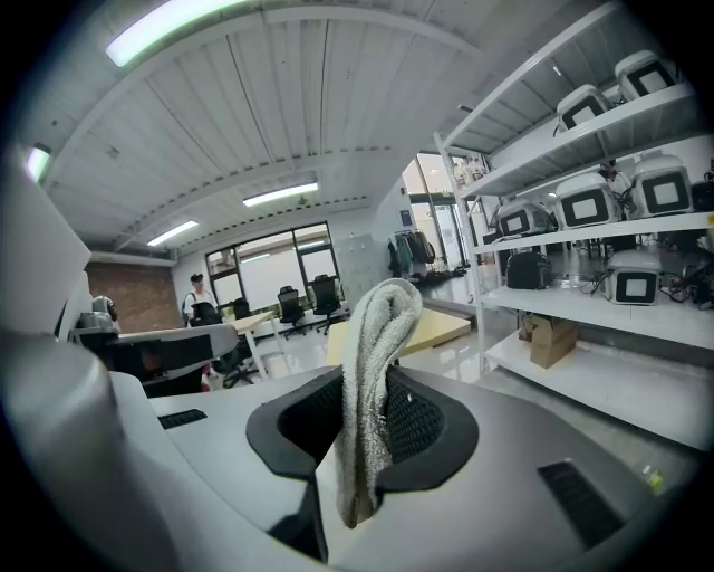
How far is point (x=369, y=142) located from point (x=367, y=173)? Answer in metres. About 0.851 m.
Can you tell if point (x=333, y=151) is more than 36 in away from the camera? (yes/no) Yes.
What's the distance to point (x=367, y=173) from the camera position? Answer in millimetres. About 2867 mm.
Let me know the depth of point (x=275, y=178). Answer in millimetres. About 2259 mm.
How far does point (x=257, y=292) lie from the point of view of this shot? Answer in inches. About 152.5 in.
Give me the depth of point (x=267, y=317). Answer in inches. About 89.5 in.
